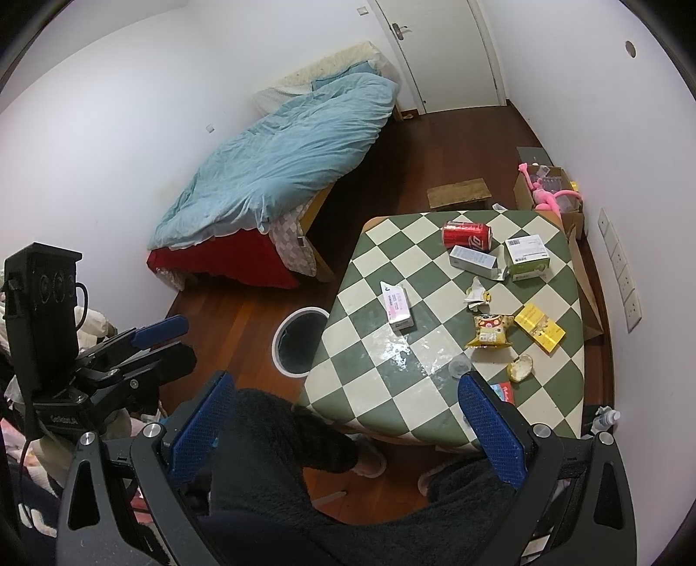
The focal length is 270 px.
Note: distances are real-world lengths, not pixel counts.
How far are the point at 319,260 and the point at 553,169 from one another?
4.118ft

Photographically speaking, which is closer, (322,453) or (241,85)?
(322,453)

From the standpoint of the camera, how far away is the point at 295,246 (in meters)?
1.05

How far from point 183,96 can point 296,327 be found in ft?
8.32

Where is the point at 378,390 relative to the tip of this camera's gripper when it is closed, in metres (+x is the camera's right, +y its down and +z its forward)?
(0.061, 0.147, 0.360)

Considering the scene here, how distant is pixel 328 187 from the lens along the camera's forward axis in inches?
48.77

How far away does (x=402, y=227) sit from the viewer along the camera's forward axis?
2.346 ft

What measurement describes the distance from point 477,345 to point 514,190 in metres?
1.08

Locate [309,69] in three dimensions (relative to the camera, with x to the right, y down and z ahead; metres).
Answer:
(-0.362, -2.251, 1.950)

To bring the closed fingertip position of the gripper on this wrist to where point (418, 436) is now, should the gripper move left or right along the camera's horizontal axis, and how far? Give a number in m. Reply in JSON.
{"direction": "right", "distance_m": 0.126}

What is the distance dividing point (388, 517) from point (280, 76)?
358.2 centimetres

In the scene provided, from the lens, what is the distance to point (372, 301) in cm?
61.9

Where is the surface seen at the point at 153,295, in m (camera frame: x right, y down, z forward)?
(-1.546, 0.006, 1.750)

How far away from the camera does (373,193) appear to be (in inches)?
64.48

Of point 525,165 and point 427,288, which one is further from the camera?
point 525,165

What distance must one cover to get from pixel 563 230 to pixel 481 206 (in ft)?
1.88

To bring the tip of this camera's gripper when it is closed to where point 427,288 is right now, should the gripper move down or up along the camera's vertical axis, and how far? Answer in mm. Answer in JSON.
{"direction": "up", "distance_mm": 50}

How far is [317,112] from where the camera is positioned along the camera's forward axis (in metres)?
1.58

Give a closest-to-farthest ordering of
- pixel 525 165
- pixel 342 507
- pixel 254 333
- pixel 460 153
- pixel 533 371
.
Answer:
pixel 533 371, pixel 342 507, pixel 525 165, pixel 254 333, pixel 460 153

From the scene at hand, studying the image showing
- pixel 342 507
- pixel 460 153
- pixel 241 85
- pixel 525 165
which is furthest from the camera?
pixel 241 85

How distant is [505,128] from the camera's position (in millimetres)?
1563

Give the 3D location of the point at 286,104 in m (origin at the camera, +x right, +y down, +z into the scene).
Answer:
(-0.562, -1.789, 2.010)

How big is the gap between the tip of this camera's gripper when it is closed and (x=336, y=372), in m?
0.44

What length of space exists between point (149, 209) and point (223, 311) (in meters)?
1.12

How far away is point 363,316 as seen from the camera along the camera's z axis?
60.4cm

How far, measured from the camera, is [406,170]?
5.456ft

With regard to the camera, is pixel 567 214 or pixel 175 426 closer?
pixel 175 426
